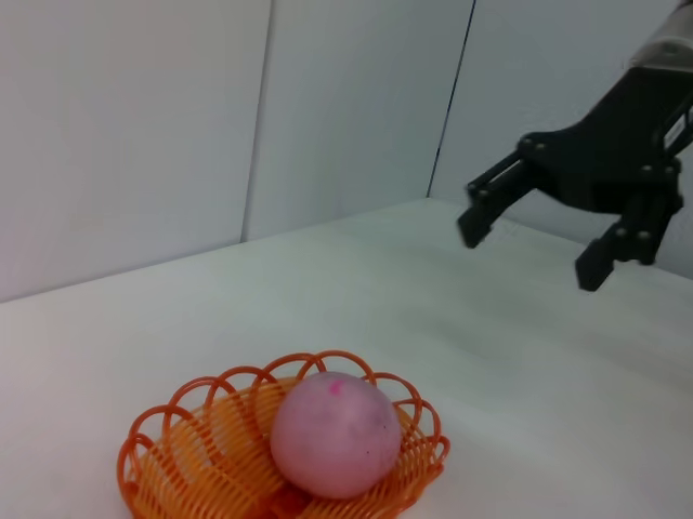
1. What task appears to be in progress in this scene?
A robotic gripper appears to be either placing an item into a container or picking one up from it.
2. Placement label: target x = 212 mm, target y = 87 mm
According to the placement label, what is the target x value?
The target x value is 212 mm.
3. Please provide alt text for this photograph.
A pinkish round object rests in an orange woven basket on a white surface, with a black gripper at the upper right.
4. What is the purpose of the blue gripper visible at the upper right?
The gripper is black, not blue; it appears intended for grasping objects.
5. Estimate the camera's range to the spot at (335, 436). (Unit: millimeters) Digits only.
304
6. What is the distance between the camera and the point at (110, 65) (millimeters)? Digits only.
466
